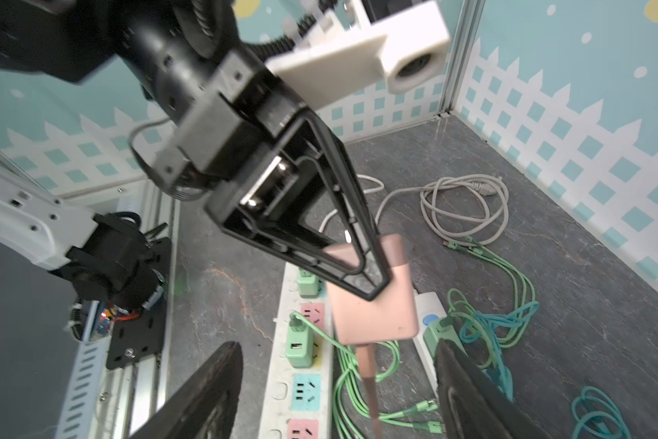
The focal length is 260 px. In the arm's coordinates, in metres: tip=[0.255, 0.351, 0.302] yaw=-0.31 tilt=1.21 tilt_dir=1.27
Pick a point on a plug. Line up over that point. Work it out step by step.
Plug: pixel (371, 302)
Going straight down, the gripper lands at: (343, 434)
Gap right in the picture ≈ 0.016 m
Gap up in the picture ≈ 0.027 m
Picture right, in the arm's axes = (cos(yaw), sin(yaw)) = (cos(-0.31), sin(-0.31)) = (0.952, -0.305)
Picture up, in the arm's axes = (-sin(yaw), cos(yaw)) = (0.305, 0.952)
Move = gap right × picture right + gap up × picture up = 0.016 × (0.952, -0.305) + 0.027 × (0.305, 0.952) = (0.023, 0.021) m
Target = tip + move = (0.255, 0.351) + (0.023, 0.021) = (0.278, 0.372) m
Length of the move = √(0.023² + 0.021²) = 0.031 m
Lined up before the move (within 0.02 m)? 0.031 ≥ 0.02, so no
